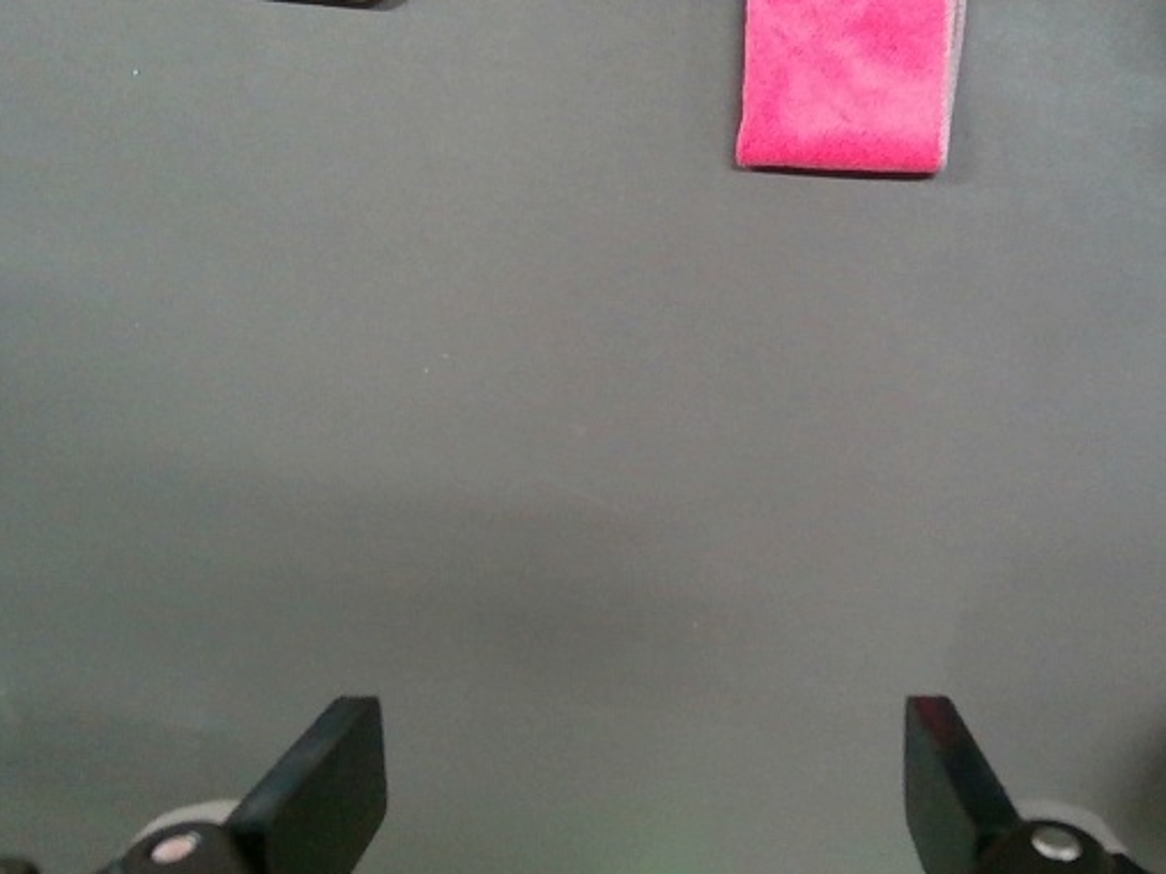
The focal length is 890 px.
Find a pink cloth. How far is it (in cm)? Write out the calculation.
Position in the image: (849, 31)
Edges: (745, 56), (956, 65)
Apparent size = √((956 - 745)² + (65 - 56)²) = 211 px
Physical size ≈ 11.9 cm
Distance from the camera = focal length × physical size / apparent size = 890 × 11.9 / 211 = 50.2 cm
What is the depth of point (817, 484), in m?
0.568
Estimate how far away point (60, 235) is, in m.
0.613
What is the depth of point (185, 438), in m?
0.625
